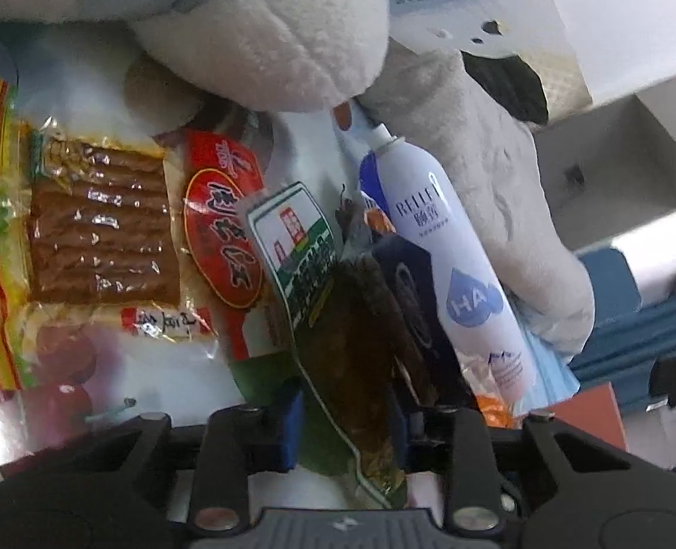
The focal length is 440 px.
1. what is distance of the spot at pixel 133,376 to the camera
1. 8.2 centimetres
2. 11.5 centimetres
2
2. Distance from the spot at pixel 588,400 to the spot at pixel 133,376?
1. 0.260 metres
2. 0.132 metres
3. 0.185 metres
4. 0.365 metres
1
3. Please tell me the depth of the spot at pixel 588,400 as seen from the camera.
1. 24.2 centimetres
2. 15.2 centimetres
1
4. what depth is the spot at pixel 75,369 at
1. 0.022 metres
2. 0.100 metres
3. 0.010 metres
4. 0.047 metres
2
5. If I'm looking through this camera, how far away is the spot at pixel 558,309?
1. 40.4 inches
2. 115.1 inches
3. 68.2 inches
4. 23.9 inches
4
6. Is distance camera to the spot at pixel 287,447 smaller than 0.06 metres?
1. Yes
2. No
2
